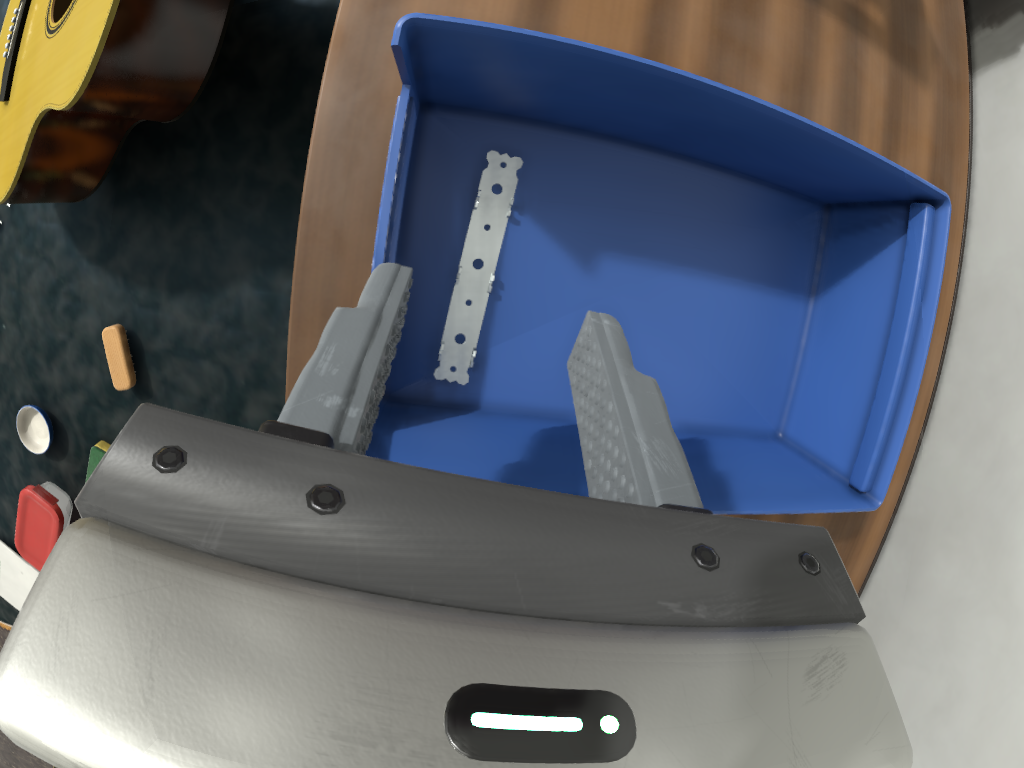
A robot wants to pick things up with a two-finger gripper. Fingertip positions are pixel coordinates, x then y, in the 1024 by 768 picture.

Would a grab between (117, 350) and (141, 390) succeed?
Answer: No

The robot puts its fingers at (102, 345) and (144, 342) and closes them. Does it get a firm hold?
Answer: Yes

